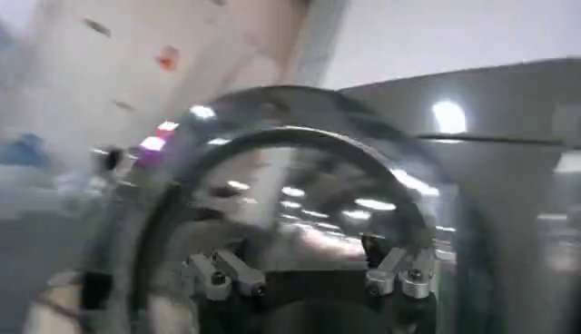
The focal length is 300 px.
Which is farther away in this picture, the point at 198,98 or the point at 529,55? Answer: the point at 198,98
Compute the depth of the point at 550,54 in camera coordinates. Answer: 109.0 centimetres
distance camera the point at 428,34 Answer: 146.9 centimetres
